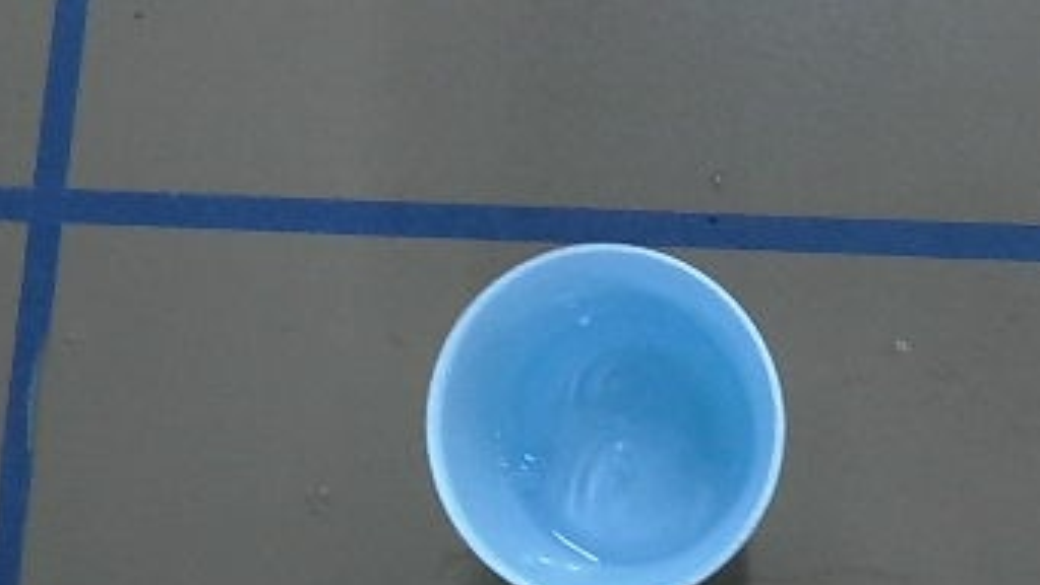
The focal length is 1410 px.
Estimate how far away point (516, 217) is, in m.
0.390
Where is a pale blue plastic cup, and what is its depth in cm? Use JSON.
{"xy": [602, 428], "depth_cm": 36.2}
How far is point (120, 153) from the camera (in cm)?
40.1
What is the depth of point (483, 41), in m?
0.399
